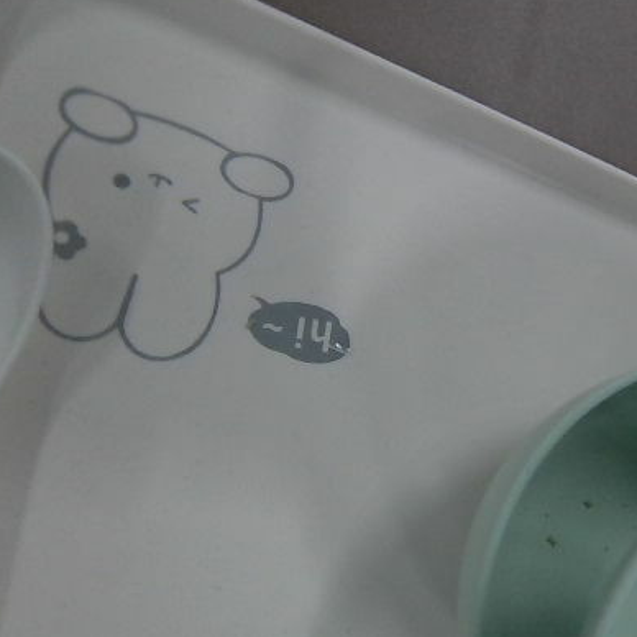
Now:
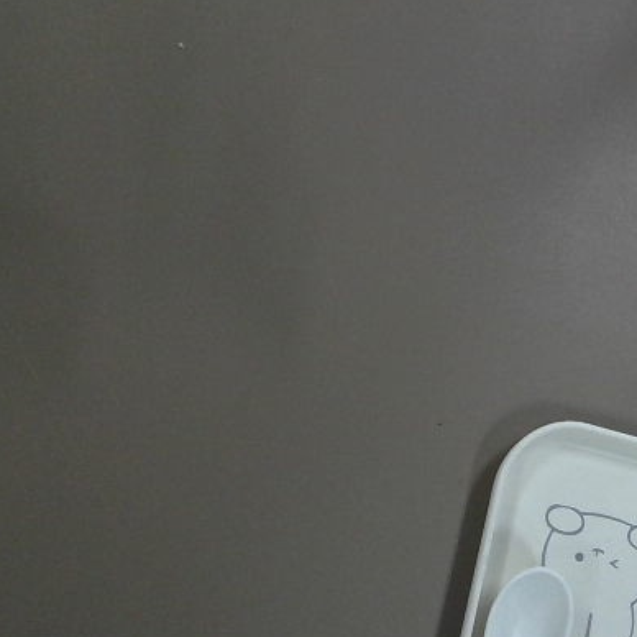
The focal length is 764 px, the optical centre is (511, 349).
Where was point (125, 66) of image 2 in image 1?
out of view
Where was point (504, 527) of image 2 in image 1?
out of view
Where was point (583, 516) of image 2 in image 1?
[137, 118]
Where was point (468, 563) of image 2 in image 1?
out of view
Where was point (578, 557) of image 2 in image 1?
[120, 181]
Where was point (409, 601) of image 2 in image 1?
out of view
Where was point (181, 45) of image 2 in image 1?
out of view
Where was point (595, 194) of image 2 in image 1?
out of view
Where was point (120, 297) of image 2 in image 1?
out of view
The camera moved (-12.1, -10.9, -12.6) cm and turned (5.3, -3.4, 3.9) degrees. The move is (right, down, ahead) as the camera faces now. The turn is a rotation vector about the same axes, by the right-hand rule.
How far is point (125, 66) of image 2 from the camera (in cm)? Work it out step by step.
Same point in image 1: out of view, so can't triangulate
Estimated depth ≈ 29.8 cm
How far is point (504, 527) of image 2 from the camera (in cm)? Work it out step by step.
Same point in image 1: out of view, so can't triangulate
Estimated depth ≈ 32.2 cm
